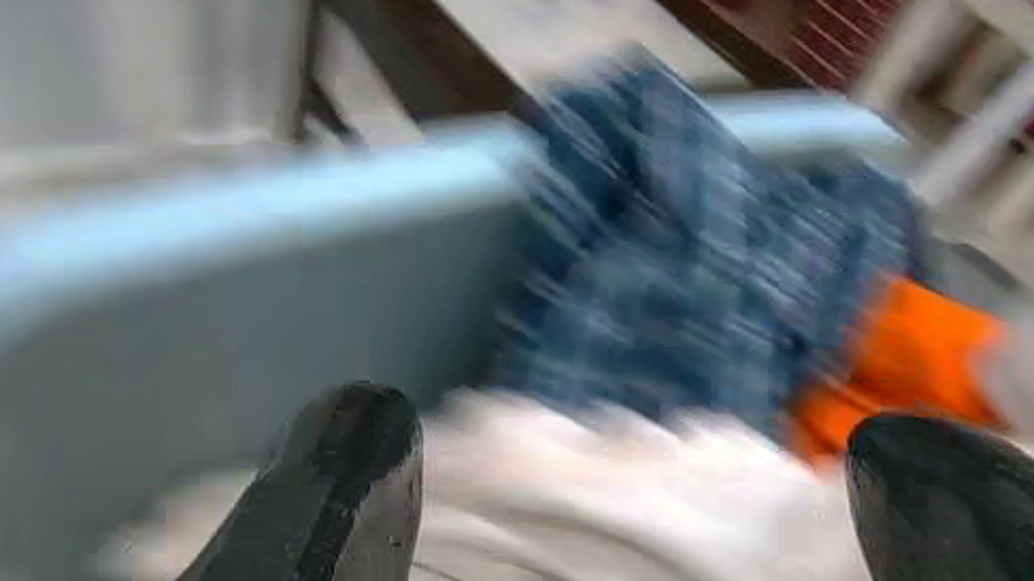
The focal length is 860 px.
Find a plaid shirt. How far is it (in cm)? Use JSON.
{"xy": [694, 275], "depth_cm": 23.0}
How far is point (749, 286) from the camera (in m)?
0.234
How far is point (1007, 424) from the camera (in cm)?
23.2
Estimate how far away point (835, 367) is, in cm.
25.7
